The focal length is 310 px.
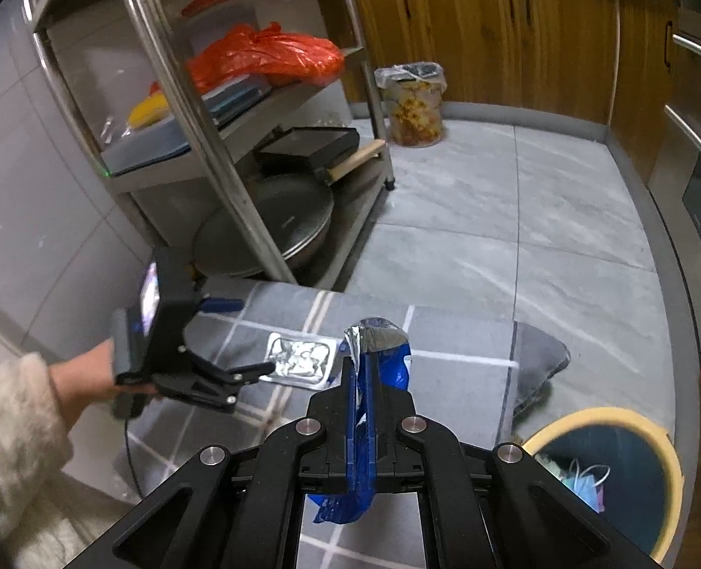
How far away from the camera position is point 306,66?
1.298 feet

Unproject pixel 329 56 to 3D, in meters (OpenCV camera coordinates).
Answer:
(-0.040, -0.404, 0.438)

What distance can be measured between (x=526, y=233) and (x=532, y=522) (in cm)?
81.8

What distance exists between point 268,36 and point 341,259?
0.494 meters

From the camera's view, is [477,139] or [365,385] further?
[477,139]

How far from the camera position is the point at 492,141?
102.7 cm

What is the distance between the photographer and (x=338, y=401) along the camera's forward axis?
0.306 feet

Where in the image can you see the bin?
(672, 465)

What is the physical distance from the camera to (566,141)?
0.949 m

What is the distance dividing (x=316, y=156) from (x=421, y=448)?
70.9cm

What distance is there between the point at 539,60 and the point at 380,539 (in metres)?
1.426

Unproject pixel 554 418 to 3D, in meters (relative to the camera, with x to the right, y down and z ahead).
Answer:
(0.374, 0.245, 0.437)

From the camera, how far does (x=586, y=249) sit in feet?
2.082

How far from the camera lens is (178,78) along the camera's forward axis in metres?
0.236

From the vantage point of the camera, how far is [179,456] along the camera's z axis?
32.6cm

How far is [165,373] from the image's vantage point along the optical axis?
234mm

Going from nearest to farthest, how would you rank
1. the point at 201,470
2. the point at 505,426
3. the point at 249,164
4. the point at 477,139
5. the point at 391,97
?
the point at 201,470
the point at 505,426
the point at 249,164
the point at 391,97
the point at 477,139

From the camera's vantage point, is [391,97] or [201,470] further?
[391,97]
